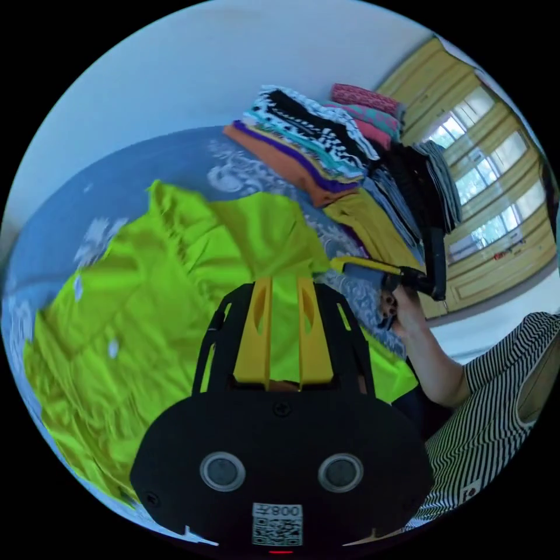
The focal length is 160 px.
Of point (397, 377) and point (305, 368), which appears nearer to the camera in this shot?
point (305, 368)

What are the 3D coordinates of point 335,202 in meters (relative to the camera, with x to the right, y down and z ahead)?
(0.192, -0.307, 0.537)

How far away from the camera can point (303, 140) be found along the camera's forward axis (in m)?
0.40

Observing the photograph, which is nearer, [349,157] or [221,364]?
[221,364]

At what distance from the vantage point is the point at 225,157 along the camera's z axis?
42.9 centimetres

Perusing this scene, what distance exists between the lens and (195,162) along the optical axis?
38.4cm

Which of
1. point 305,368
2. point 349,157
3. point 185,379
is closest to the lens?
point 305,368

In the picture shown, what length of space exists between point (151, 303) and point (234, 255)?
21.1 centimetres

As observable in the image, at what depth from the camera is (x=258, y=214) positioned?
1.316 feet

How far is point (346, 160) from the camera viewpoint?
410mm

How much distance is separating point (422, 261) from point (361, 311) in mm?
624

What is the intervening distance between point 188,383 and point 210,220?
35.3 cm

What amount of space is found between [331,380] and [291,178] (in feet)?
1.99

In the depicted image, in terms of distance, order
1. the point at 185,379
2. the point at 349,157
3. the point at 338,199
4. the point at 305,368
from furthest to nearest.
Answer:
the point at 338,199 → the point at 349,157 → the point at 185,379 → the point at 305,368

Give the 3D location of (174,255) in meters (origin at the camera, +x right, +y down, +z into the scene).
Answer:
(-0.233, -0.064, 0.302)

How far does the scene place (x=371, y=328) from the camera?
0.46 m

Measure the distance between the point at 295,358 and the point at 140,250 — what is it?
0.43 meters

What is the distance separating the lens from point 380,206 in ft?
2.13

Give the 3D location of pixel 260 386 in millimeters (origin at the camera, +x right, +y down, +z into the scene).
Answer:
(-9, 42, 61)

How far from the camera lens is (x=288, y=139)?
412 millimetres

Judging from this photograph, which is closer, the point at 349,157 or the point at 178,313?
the point at 178,313

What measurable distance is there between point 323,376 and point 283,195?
510mm

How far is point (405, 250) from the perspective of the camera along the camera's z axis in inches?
24.53
